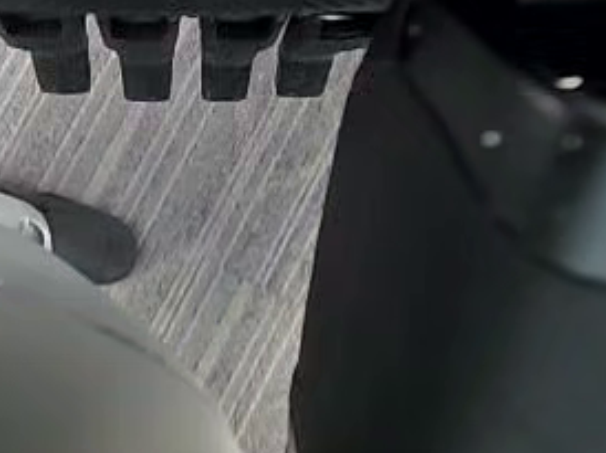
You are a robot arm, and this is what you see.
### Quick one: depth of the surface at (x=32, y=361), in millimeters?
roughly 81 mm

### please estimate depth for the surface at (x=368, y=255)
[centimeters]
roughly 6.4 cm

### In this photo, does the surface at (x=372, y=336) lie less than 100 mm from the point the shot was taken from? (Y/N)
Y

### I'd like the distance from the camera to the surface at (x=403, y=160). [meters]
roughly 0.059 m

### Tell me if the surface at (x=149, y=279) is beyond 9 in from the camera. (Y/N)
Y

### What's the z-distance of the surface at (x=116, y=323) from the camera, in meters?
roughly 0.106 m

